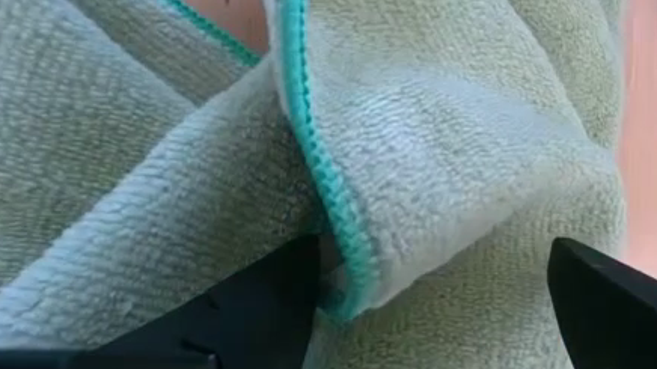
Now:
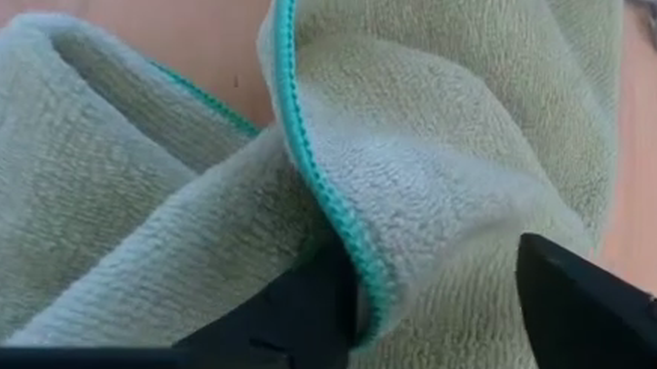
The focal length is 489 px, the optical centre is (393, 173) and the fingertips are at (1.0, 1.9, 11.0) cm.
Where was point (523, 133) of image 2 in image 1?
[549, 59]
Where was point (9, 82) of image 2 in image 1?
out of view
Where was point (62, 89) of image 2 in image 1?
out of view
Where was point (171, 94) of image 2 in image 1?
[155, 10]
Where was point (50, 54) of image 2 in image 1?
out of view
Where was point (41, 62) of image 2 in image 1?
out of view
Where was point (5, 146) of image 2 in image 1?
out of view
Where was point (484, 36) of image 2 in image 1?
out of view
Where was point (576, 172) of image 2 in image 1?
[584, 107]
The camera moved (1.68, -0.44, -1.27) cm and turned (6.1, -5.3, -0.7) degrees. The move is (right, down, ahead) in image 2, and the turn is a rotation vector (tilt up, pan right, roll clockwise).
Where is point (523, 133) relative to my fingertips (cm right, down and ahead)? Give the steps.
In image 1: (549, 59)
Lens distortion: small
With the camera's turn undone = (549, 59) rotated by (-6.1, 5.3, 0.7) degrees = (598, 112)
Parallax in x = 598 - 523 = 75 px
Pixels from centre = 598 - 393 = 205 px
Depth = (focal length * move right - pixels from centre * move ahead) / parallax = (489 * 1.68 - 205 * (-1.27)) / 75 = (821.52 - (-260.35)) / 75 = 1081.87 / 75 = 14.4 cm
Right of the camera = (x - centre x) * depth / focal length = (523 - 393) * 14.4 / 489 = 3.8 cm
Down from the camera = (y - centre y) * depth / focal length = (133 - 173) * 14.4 / 489 = -1.2 cm
Offset = (right, down, depth) - fingertips = (3.8, -1.2, 14.4) - (1.0, 1.9, 11.0) = (2.8, -3.1, 3.4) cm
Would closing now pinch that exact spot? no
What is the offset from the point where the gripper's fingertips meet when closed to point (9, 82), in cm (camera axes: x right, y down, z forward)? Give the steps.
In image 1: out of view, so can't triangulate
Estimated depth: about 10.3 cm
Right of the camera = (x - centre x) * depth / focal length = (9 - 393) * 10.3 / 489 = -8.1 cm
Down from the camera = (y - centre y) * depth / focal length = (82 - 173) * 10.3 / 489 = -1.9 cm
Offset = (right, down, depth) - fingertips = (-8.1, -1.9, 10.3) - (1.0, 1.9, 11.0) = (-9.1, -3.8, -0.7) cm
Would closing now pinch that exact spot? no
